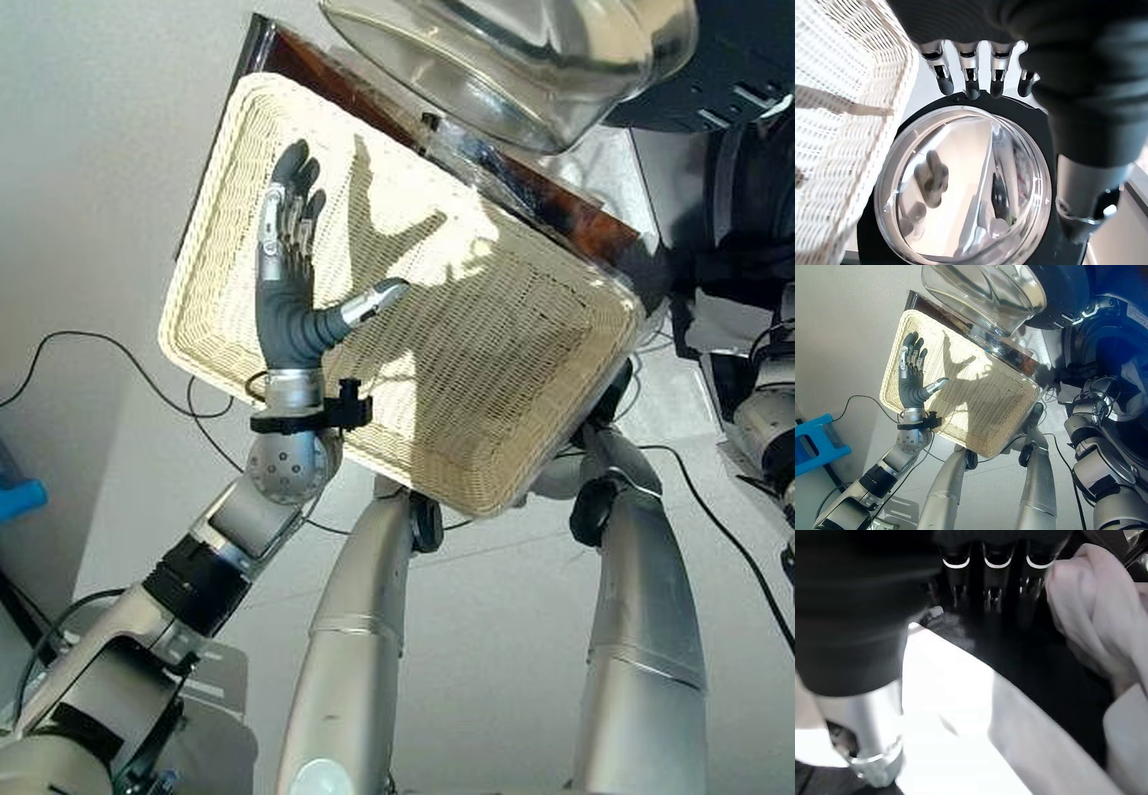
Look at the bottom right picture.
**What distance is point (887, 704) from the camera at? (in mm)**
80 mm

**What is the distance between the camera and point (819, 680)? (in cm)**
6.6 cm

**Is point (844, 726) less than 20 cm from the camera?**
Yes

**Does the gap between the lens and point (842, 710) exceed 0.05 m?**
Yes

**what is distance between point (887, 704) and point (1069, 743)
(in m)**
0.092 m

